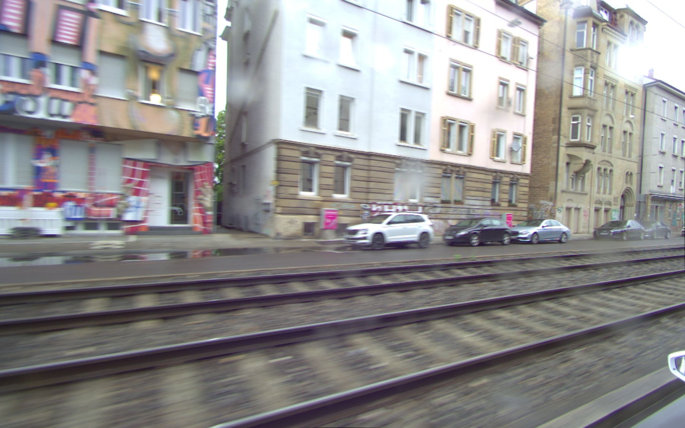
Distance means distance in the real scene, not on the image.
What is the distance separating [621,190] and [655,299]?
35.3 metres

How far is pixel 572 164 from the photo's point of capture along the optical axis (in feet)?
93.7

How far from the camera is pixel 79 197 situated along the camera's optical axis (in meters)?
14.5

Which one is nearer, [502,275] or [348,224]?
[502,275]

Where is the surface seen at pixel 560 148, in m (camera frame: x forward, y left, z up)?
(28.23, -17.28, 5.24)

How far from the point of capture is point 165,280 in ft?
22.2

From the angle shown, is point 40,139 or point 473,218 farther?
point 473,218

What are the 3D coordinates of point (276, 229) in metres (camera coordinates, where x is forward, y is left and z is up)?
(16.52, 3.24, -0.61)

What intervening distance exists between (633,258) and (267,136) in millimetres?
15884

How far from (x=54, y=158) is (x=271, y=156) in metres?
8.68

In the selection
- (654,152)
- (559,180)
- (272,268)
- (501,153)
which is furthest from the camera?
(654,152)

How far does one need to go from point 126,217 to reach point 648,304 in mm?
17611

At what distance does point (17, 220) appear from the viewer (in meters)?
13.1

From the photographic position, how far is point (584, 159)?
2852 centimetres

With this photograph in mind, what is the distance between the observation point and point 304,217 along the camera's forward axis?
56.6ft

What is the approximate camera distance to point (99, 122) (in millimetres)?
13921

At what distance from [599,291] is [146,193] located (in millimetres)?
17391

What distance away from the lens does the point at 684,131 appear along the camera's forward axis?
1632 inches

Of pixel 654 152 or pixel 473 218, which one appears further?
pixel 654 152

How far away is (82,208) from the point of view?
47.9 feet

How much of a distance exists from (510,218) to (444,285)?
20907mm

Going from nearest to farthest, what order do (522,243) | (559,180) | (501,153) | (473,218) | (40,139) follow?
(40,139)
(522,243)
(473,218)
(501,153)
(559,180)

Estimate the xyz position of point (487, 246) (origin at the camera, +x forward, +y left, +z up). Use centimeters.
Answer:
(1590, -647, -129)
